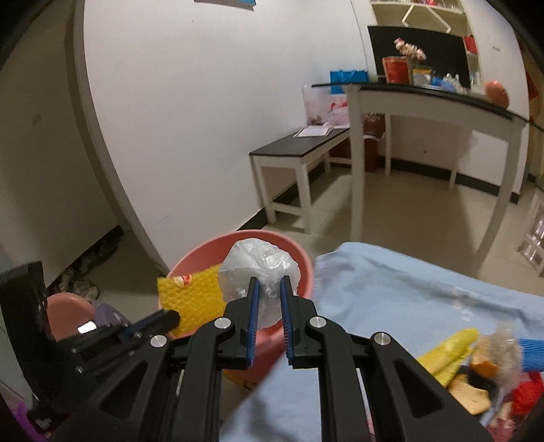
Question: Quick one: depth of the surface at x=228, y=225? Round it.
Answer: 102 centimeters

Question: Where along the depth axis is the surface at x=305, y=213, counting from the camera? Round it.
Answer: 104 centimeters

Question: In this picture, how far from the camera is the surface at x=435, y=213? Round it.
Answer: 102 centimeters

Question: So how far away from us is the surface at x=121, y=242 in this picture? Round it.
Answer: 147 centimeters

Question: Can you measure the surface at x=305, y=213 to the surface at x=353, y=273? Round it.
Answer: 80 centimeters

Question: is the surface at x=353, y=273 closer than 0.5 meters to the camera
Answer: Yes

